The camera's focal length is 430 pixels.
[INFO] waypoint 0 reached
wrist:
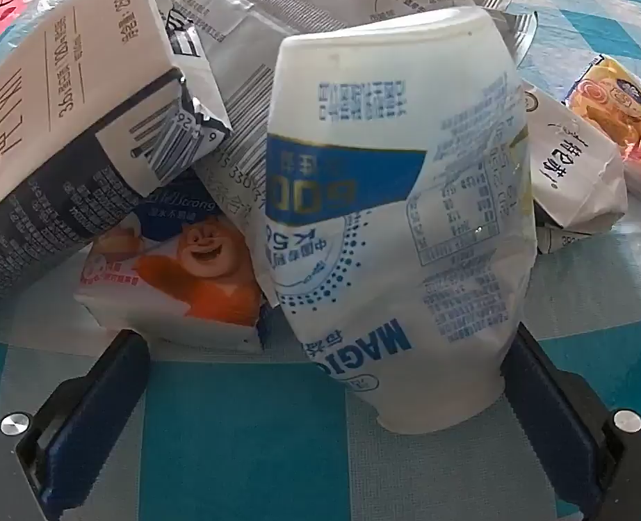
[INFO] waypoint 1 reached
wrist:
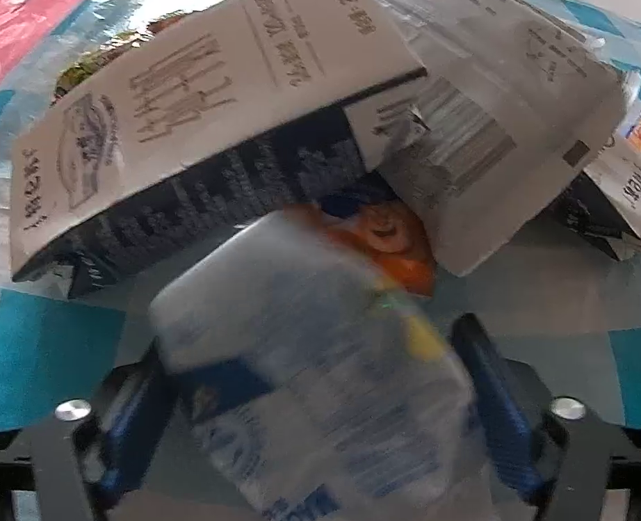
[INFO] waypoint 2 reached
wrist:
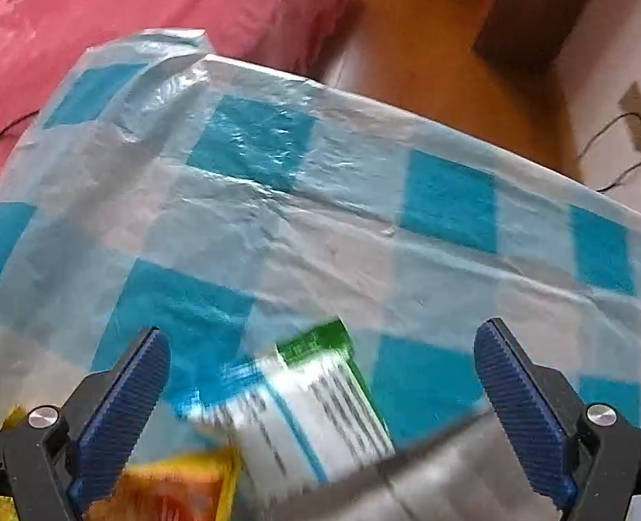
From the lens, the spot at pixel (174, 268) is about 0.181 metres away.
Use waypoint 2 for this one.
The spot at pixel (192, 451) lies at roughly 0.149 metres from the camera.
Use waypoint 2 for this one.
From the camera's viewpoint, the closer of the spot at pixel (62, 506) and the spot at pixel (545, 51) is the spot at pixel (62, 506).
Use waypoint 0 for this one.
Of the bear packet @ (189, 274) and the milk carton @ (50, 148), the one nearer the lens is the milk carton.
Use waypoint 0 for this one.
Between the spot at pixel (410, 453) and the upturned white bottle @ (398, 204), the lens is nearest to the upturned white bottle @ (398, 204).
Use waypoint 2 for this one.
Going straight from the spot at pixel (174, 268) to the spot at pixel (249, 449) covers 0.089 metres.
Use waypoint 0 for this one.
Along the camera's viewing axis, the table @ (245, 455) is 0.104 metres out.
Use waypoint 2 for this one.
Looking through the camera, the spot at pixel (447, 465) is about 0.113 metres away.
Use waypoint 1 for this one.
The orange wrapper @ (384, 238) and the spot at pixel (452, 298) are 0.039 metres apart.
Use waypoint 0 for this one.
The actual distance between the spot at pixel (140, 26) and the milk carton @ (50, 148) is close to 0.033 metres.
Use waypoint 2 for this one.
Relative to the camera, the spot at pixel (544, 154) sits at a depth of 1.106 metres.
